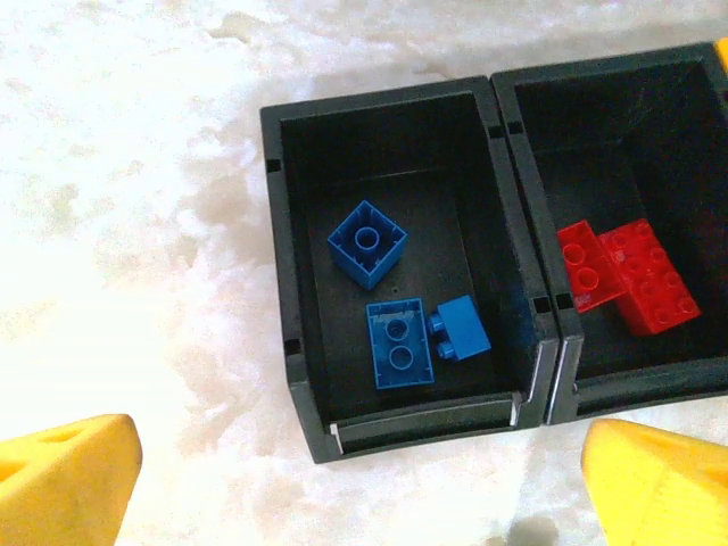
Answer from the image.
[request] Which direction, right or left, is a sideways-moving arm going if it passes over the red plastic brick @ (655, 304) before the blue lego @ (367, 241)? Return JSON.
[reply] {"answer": "left"}
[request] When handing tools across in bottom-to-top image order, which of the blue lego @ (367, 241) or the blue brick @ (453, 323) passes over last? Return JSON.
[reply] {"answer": "the blue lego"}
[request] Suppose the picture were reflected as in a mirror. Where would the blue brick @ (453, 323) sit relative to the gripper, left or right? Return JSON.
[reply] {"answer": "left"}
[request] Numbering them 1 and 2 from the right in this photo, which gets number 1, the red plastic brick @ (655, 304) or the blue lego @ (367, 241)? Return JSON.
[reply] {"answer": "the red plastic brick"}
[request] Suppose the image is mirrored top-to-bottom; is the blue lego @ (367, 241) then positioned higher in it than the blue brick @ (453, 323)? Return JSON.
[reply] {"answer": "no"}
